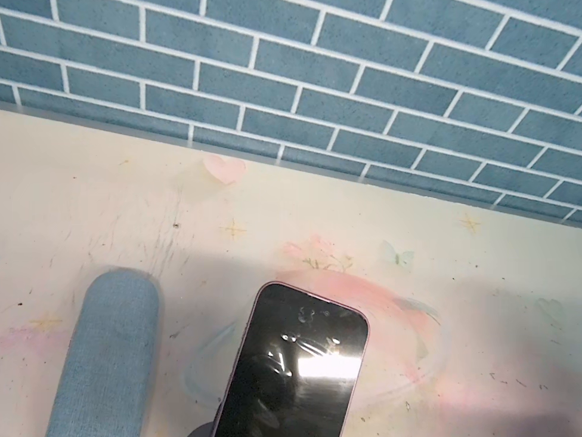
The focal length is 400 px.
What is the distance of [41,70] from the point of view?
1.546 ft

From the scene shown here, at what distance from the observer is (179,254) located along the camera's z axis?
395 millimetres

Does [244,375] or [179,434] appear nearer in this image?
[244,375]

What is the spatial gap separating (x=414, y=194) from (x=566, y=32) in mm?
224

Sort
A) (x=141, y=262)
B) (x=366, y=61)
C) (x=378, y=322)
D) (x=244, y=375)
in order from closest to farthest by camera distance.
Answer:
(x=244, y=375)
(x=141, y=262)
(x=378, y=322)
(x=366, y=61)

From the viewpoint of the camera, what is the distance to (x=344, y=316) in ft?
0.785

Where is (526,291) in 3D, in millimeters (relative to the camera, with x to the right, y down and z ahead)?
(283, 85, 500)

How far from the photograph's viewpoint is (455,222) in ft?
1.801

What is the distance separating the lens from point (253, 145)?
1.815 feet

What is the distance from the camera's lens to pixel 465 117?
53.2 centimetres

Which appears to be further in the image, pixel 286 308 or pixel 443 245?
pixel 443 245

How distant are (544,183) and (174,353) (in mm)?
564

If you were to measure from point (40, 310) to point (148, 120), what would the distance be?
276mm

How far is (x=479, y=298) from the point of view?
0.470m

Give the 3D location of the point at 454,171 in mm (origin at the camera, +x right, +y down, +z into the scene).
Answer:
(229, -59, 590)

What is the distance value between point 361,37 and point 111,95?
1.001 ft

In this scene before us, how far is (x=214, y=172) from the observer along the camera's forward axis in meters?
0.485
